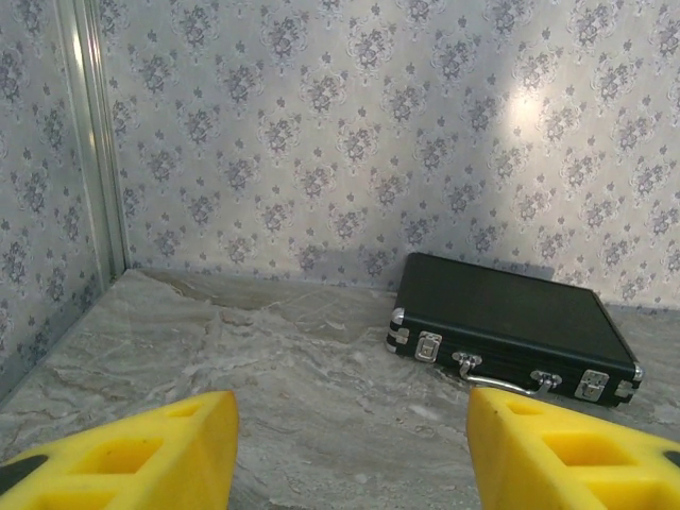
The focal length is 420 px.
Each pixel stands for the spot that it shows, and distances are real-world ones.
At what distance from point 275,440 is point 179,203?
408 mm

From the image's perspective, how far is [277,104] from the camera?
59.5 cm

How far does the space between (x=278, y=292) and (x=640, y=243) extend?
61.2cm

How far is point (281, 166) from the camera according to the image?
0.634m

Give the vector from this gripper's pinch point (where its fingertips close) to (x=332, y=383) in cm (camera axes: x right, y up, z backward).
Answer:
(-1.7, -11.6, -40.3)

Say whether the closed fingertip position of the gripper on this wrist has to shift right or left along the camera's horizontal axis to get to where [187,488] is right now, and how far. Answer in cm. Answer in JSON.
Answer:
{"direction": "left", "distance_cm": 2.7}

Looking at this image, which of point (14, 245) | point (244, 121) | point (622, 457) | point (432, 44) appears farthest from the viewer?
point (244, 121)

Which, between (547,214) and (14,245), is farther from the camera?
(547,214)

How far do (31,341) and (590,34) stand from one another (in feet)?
2.752

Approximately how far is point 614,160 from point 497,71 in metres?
0.239

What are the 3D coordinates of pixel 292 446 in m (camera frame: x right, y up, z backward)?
(-0.052, -0.190, -0.412)

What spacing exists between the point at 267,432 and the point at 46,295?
357mm

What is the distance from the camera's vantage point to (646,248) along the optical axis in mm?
704

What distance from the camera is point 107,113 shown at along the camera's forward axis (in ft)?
1.938

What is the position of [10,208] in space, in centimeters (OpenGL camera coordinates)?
(-37.4, 5.2, -46.0)

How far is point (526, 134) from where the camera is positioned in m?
0.620

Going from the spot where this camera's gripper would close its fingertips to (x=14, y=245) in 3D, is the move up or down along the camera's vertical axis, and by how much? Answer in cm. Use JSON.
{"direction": "up", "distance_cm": 4.6}

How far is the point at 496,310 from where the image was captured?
0.553 meters

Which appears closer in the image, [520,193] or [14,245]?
[14,245]

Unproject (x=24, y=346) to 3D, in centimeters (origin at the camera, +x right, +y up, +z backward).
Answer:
(-39.3, -11.2, -50.6)

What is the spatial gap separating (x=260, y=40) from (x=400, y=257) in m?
0.386

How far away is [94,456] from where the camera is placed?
6.7cm

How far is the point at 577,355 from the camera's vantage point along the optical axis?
48.6 cm

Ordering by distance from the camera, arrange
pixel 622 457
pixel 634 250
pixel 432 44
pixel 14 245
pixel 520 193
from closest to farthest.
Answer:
pixel 622 457 → pixel 14 245 → pixel 432 44 → pixel 520 193 → pixel 634 250

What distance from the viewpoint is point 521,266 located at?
0.715 m

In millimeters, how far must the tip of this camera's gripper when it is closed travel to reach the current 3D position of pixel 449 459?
384

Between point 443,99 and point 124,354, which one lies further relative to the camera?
point 443,99
